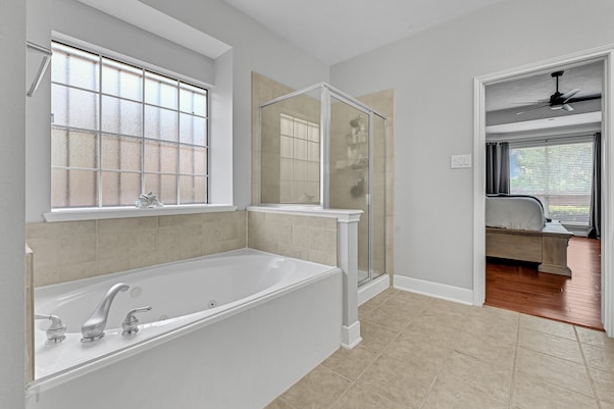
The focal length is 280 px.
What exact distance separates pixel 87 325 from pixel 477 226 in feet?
8.80

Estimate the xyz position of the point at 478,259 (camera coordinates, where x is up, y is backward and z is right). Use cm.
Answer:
(-48, -242, 150)

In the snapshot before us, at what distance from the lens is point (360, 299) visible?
249 centimetres

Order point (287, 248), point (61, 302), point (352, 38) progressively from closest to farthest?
point (61, 302) → point (287, 248) → point (352, 38)

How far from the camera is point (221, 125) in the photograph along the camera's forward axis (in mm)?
2475

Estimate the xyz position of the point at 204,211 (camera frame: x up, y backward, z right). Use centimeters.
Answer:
(-6, -221, -82)

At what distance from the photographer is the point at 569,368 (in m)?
1.56

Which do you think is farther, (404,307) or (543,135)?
(543,135)

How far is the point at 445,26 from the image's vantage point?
2542mm

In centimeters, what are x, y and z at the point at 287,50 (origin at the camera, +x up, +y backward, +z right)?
(161, -286, -21)

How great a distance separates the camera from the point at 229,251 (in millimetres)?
2392

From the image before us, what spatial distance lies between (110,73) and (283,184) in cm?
151

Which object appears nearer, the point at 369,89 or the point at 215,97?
the point at 215,97

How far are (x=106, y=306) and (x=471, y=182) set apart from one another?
2669 millimetres

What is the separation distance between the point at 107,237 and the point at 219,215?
792mm

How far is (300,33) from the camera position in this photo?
272cm

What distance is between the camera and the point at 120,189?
6.71 feet

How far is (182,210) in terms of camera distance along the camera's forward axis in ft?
6.78

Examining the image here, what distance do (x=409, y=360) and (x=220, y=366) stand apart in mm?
1125

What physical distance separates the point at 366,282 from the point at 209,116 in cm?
215

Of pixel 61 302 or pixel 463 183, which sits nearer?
pixel 61 302

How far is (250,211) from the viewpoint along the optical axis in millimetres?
2492

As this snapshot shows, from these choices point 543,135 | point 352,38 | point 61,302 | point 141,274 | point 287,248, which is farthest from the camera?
point 543,135
